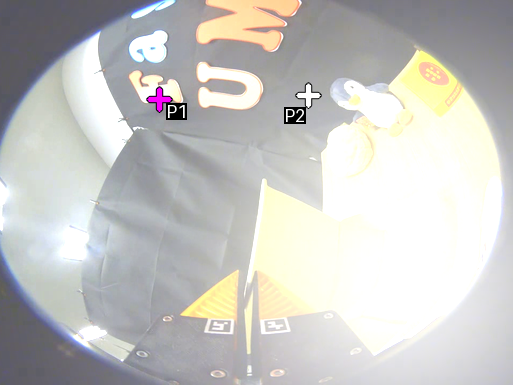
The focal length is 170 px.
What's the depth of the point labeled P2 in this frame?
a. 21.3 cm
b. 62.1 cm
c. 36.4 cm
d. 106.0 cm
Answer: b
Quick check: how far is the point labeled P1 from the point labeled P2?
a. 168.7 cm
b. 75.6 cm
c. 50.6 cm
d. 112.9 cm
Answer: b
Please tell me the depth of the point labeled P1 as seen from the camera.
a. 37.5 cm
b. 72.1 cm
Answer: b
